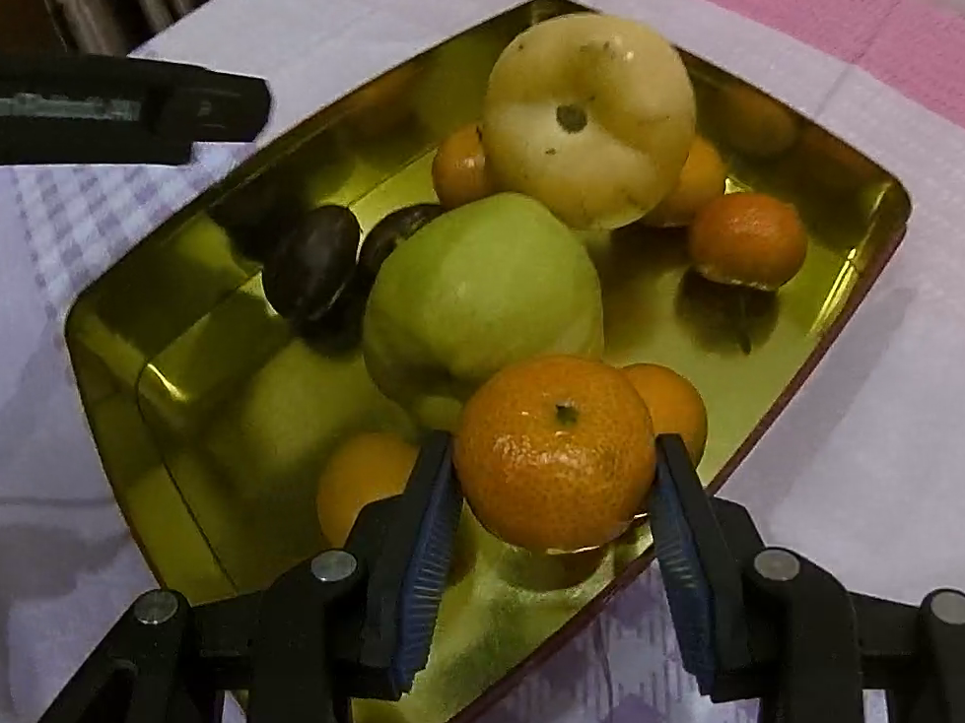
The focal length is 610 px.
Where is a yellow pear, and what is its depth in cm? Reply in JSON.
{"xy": [586, 121], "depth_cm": 18.4}
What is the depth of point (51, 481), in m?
0.181
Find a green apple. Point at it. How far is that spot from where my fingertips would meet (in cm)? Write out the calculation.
Where the fingertips would meet: at (554, 466), depth ≈ 12.9 cm
Green apple: at (483, 298), depth ≈ 15.1 cm
Ahead = object depth - fingertip depth = 15.1 - 12.9 = 2.2 cm
Right of the fingertips ≈ -1.7 cm
Down from the fingertips ≈ -3.6 cm
Total distance = √(ahead² + right² + down²) = √(2.2² + (-1.7)² + (-3.6)²) = 4.5 cm
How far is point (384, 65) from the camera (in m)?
0.307
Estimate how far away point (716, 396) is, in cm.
19.5
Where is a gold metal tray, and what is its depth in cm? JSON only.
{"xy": [212, 318], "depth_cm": 22.0}
